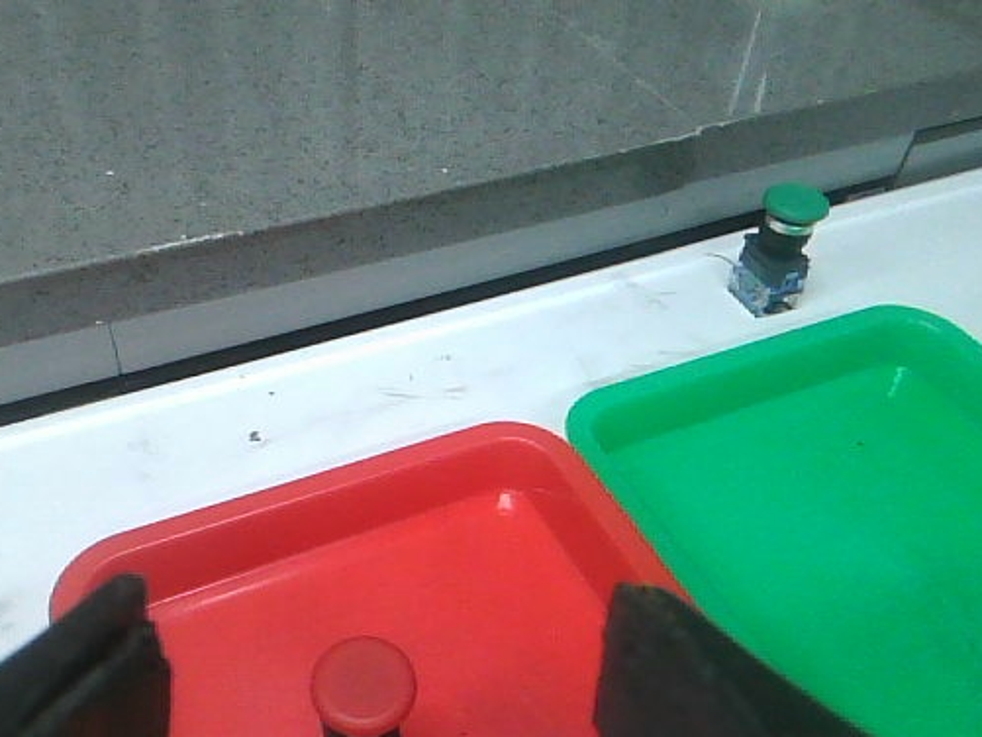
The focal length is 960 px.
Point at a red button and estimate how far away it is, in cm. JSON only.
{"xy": [361, 677], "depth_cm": 34.4}
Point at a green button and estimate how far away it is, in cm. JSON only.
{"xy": [796, 204], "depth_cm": 58.0}
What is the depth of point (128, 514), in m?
0.495
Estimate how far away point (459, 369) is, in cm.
57.9
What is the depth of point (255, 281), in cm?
53.6
